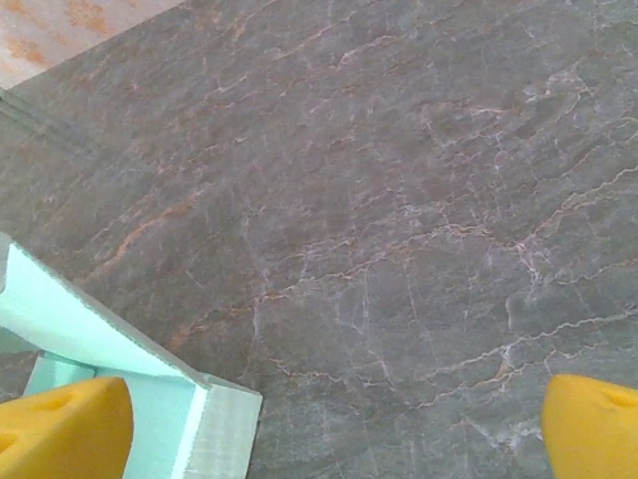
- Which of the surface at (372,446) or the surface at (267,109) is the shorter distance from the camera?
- The surface at (372,446)
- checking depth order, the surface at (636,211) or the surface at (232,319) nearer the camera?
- The surface at (636,211)
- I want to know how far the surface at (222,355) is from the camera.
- About 286 millimetres
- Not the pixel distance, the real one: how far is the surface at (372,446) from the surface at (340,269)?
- About 86 millimetres
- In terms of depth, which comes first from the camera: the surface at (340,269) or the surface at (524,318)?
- The surface at (524,318)
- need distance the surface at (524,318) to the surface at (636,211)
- About 60 millimetres
